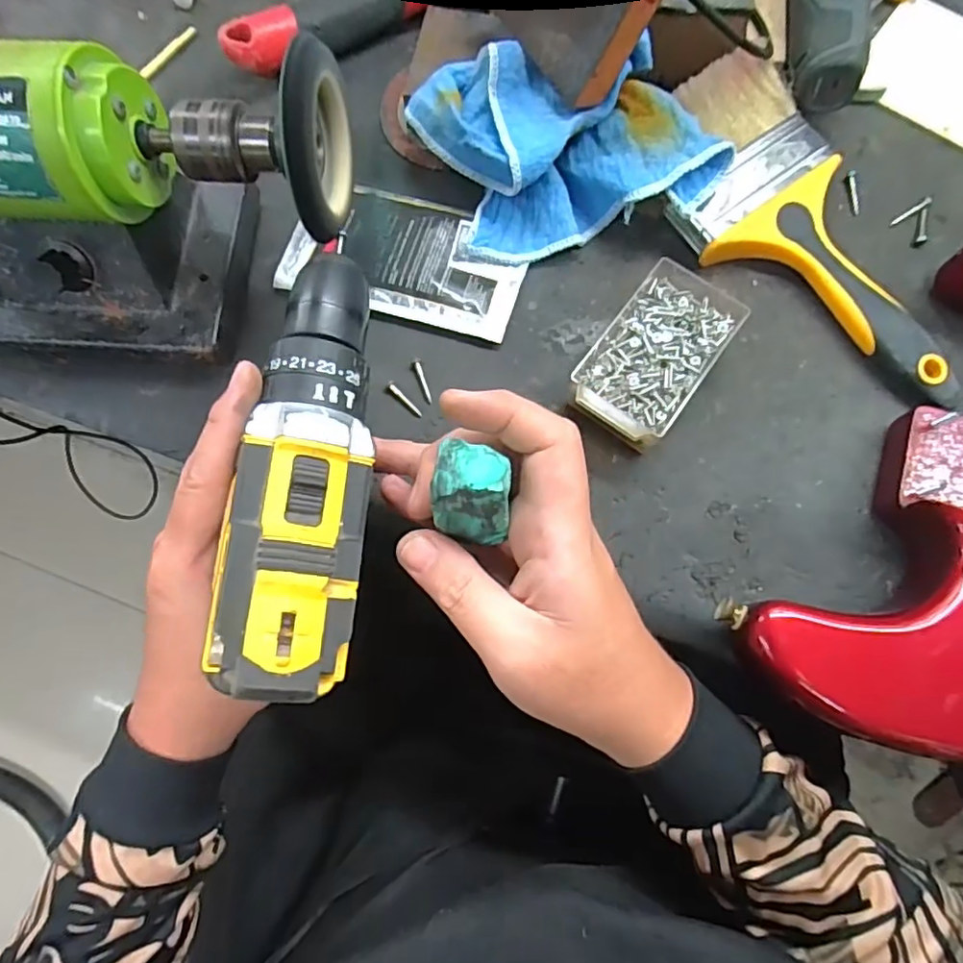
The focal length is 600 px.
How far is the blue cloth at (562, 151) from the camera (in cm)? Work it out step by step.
Opposite edges: (459, 249), (734, 149)
Actual span ≈ 16.9 cm
Span in the image = √((734 - 459)² + (249 - 149)²) = 293 px
Distance from the camera = focal length · actual span / span in the image = 600 · 16.9 / 293 = 34.6 cm
